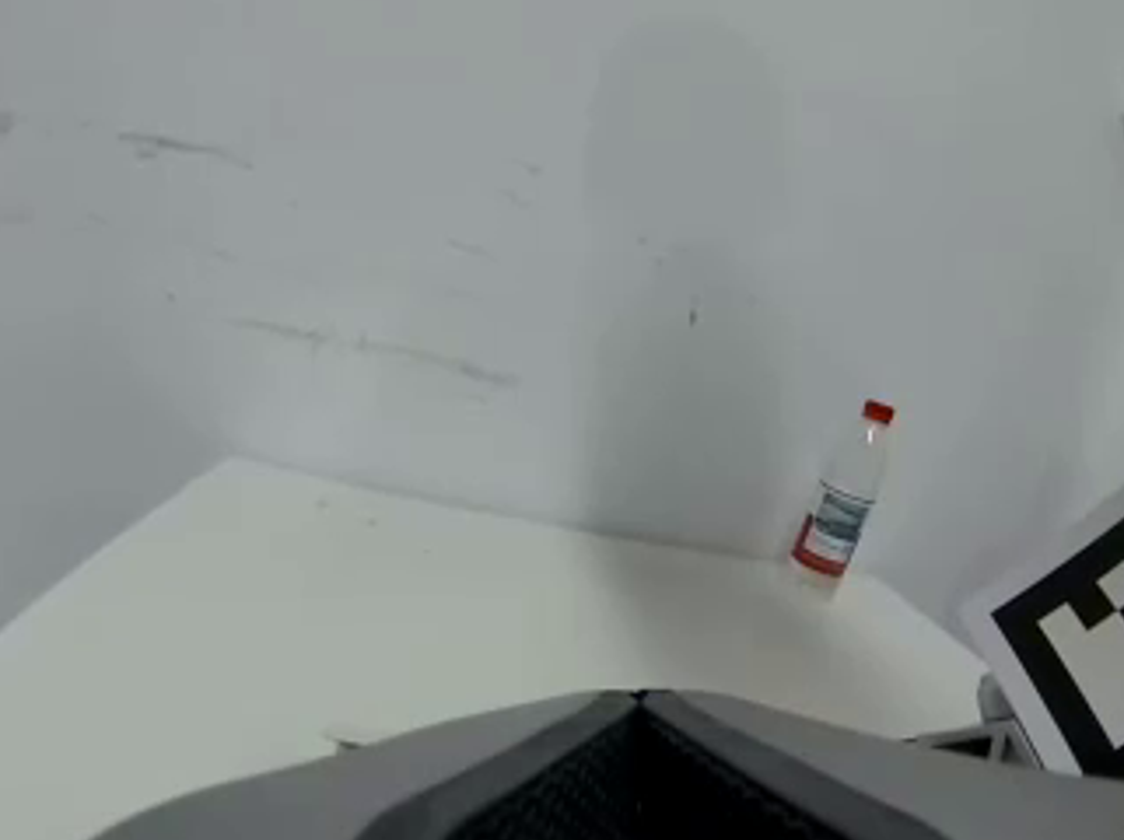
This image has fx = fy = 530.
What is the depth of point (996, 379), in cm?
70.8
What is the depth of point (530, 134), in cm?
49.2
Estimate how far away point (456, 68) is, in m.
0.459
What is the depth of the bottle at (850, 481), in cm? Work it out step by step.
Physical span ≈ 20.0 cm
Edge pixels: (814, 574), (880, 405)
Span in the image = √((880 - 814)² + (574 - 405)²) = 181 px
Distance = focal length × physical span / span in the image = 530 × 20.0 / 181 = 58.6 cm
